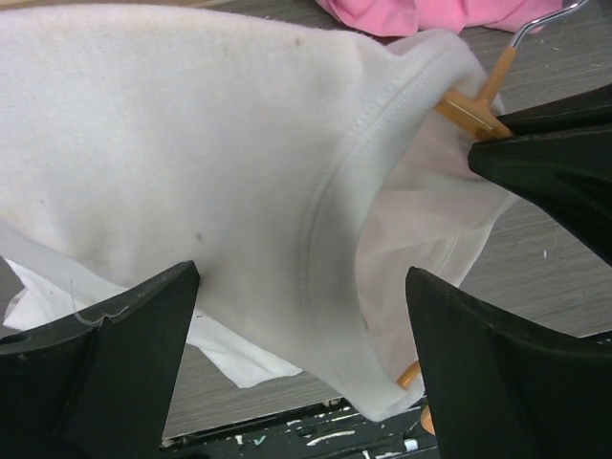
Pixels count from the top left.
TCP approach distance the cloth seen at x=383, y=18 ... 33.0 cm
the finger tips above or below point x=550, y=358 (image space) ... above
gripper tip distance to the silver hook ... 44.5 cm
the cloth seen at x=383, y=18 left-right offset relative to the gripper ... right by 8.1 cm
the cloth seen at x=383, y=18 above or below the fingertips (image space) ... above
